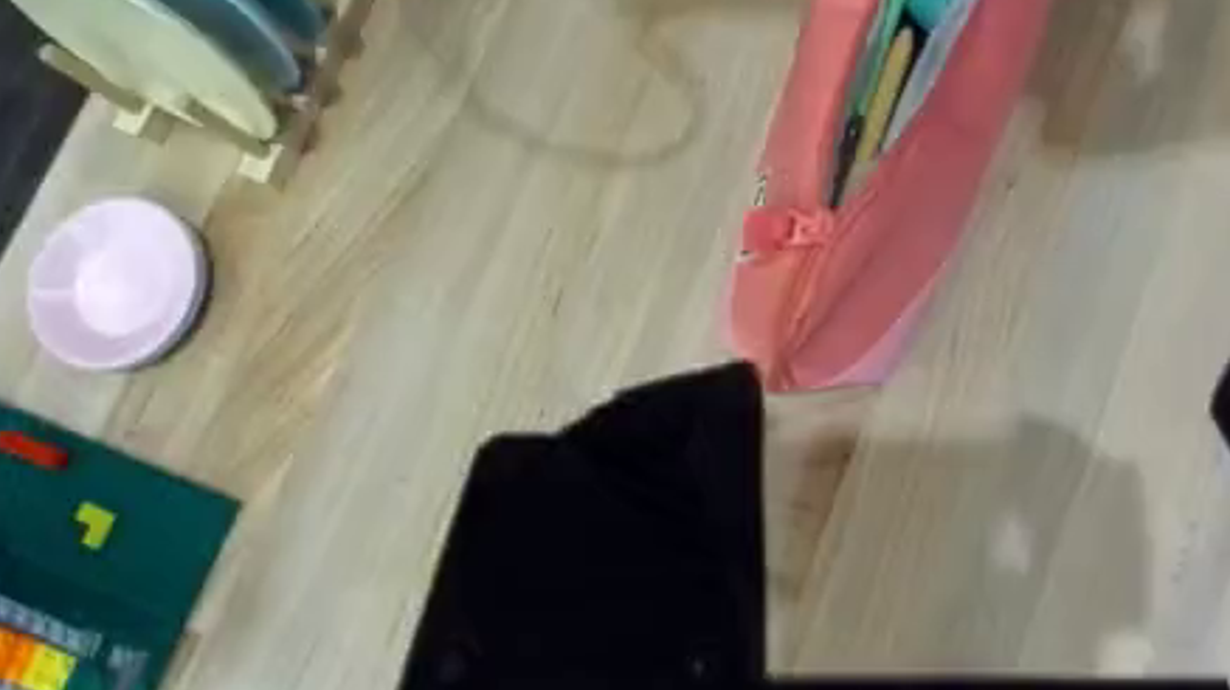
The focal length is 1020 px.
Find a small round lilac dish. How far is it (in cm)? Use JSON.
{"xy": [119, 274], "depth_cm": 46.7}
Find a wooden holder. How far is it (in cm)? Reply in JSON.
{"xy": [150, 122], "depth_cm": 47.7}
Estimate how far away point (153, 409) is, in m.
0.463
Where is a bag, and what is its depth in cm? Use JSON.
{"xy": [857, 221], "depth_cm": 35.9}
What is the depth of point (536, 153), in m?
0.473
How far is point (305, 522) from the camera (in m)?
0.447
